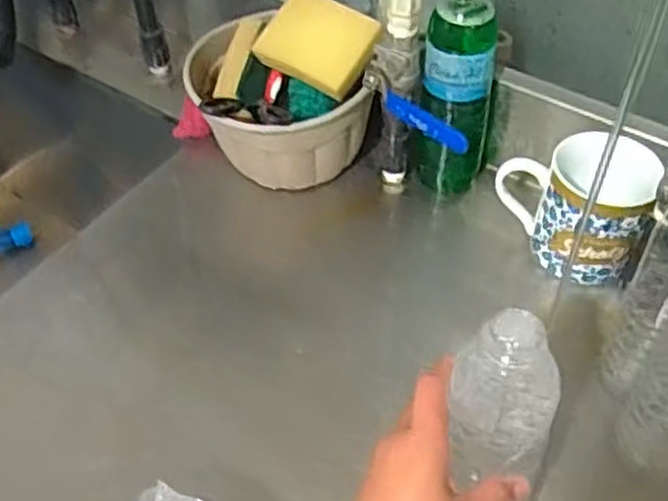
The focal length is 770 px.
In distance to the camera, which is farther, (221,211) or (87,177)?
(87,177)

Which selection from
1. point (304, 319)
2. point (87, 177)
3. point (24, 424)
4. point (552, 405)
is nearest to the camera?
point (552, 405)

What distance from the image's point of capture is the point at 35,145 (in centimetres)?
127.1

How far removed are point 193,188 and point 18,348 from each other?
216 mm

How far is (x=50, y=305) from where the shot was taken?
0.690m

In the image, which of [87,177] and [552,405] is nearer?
[552,405]

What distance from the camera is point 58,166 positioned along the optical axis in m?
1.257

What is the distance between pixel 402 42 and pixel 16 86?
0.771 meters

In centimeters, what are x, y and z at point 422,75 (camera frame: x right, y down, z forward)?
(7.7, -15.2, 67.1)

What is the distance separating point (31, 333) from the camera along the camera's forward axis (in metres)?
0.675

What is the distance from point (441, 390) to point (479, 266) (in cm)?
32.1

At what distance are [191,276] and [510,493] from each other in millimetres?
379

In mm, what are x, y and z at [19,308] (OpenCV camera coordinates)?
(-279, 52, 683)

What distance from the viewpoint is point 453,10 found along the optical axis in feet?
2.068

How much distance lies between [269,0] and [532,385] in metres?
0.559

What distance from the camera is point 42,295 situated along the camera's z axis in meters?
0.692

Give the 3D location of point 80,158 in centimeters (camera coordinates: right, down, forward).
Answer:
(-39.6, -14.3, 121.0)

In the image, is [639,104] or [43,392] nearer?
[43,392]

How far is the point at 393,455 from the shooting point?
0.421 m

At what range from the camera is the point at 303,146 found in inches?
27.83

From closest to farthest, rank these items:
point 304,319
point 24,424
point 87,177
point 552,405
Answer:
point 552,405 → point 24,424 → point 304,319 → point 87,177

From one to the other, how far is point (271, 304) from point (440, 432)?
30.4cm

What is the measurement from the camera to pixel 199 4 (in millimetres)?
881
